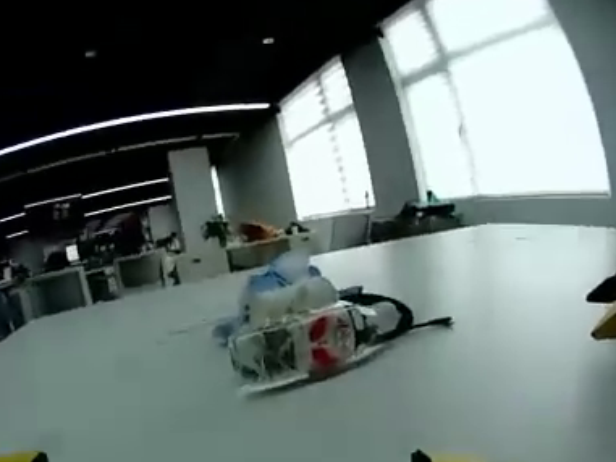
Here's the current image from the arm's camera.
Depth of the spot at 332,202 from the viewer?
Answer: Around 4.64 metres.
Check whether the spot at 443,194 lies at a greater depth than the spot at 49,432. True or false?
Answer: true
Tell me how far it is between the spot at 340,89 and the spot at 492,327.
Answer: It comes to 4.21 metres.
how far away is the spot at 335,58 from the camera in this shot
Answer: Around 4.06 metres.
What's the distance from my viewpoint to the spot at 340,89?
Answer: It's 4.10 metres away.
Depth to the spot at 424,86, please.
Answer: The depth is 2.87 metres.
